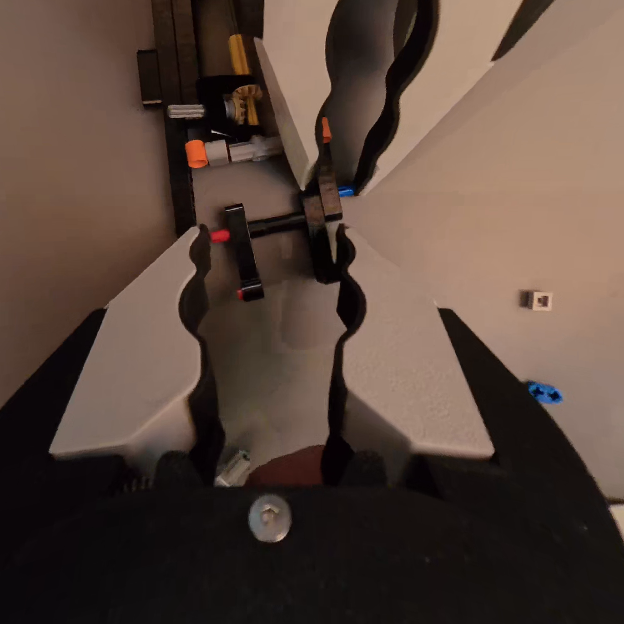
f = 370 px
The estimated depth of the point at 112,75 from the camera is fourteen centimetres.
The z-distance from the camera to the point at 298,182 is fifteen centimetres.
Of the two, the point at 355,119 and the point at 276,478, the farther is the point at 276,478.
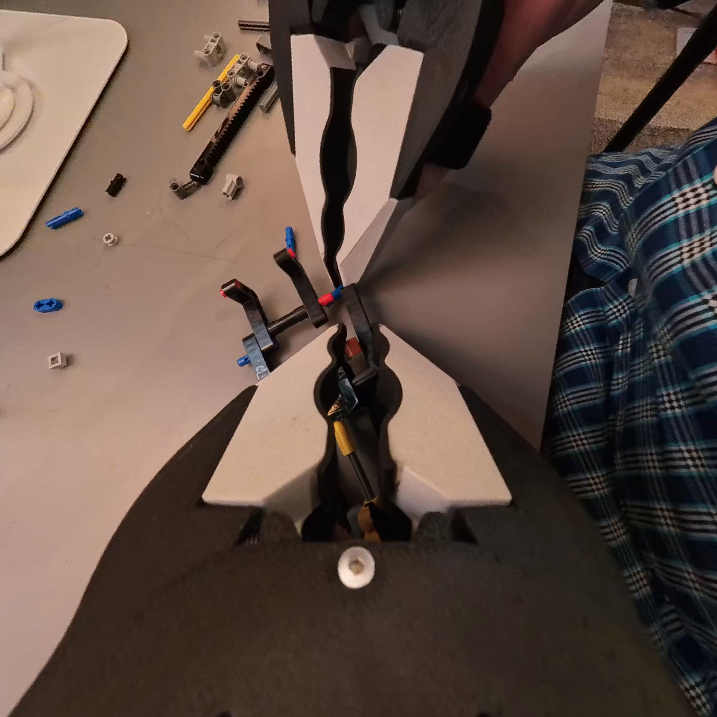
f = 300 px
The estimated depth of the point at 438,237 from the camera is eighteen centimetres.
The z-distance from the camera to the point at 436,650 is four centimetres.
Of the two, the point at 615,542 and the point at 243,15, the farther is the point at 243,15.
